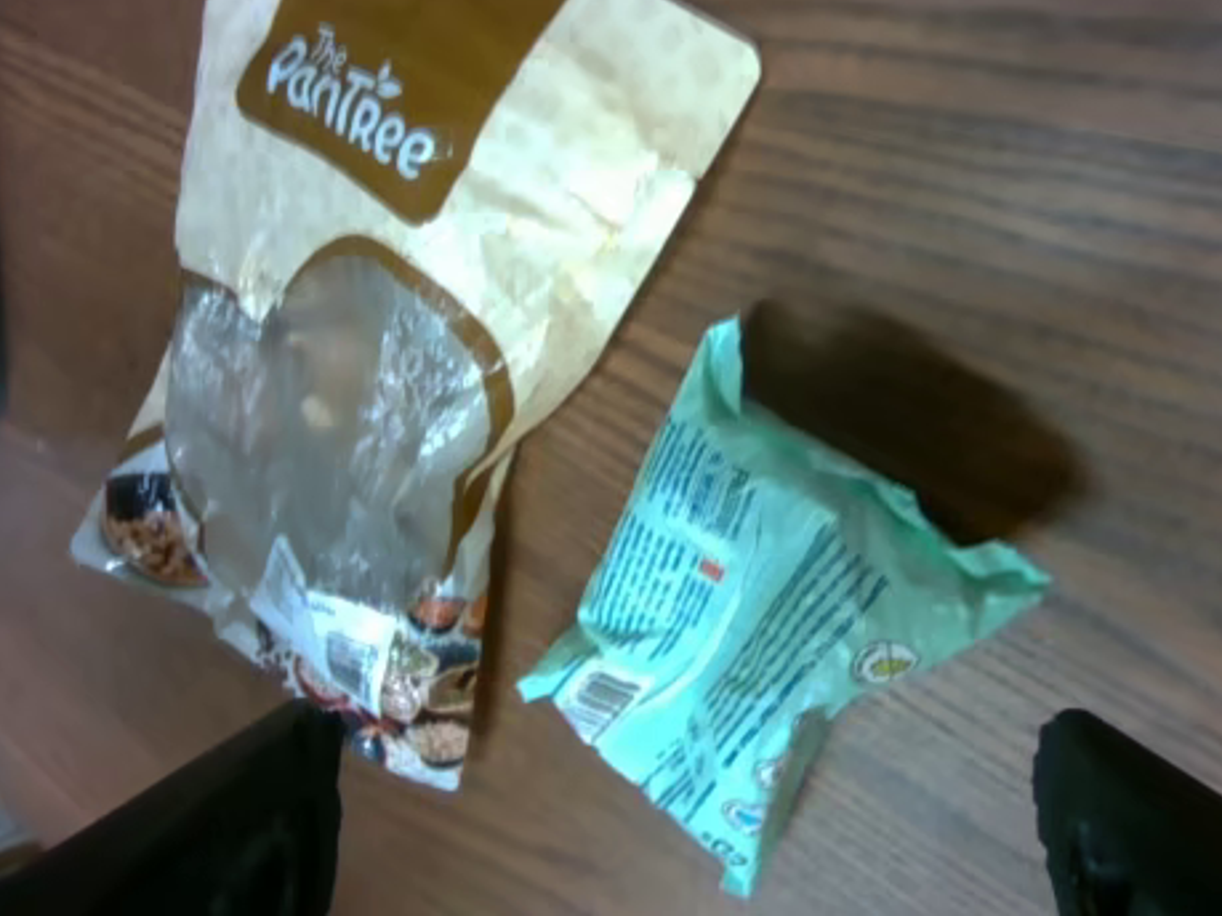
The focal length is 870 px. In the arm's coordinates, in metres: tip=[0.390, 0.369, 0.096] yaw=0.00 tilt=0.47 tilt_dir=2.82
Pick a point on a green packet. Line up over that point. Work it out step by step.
Green packet: pixel (781, 595)
Going straight down, the gripper lands at: (885, 527)
Gap right in the picture ≈ -0.020 m
Gap up in the picture ≈ -0.017 m
Picture right, in the arm's axes = (cos(yaw), sin(yaw)) = (cos(0.00), sin(0.00)) = (1.000, 0.000)
Picture up, in the arm's axes = (-sin(yaw), cos(yaw)) = (0.000, 1.000)
Move = gap right * picture right + gap up * picture up = -0.020 * (1.000, 0.000) + (-0.017) * (0.000, 1.000) = (-0.020, -0.017) m
Goal = tip + move = (0.390, 0.369) + (-0.020, -0.017) = (0.370, 0.352) m
Distance to move = sqrt((-0.020)^2 + (-0.017)^2) = 0.026 m
Lined up already (within 0.02 m)? 0.026 >= 0.02, so no
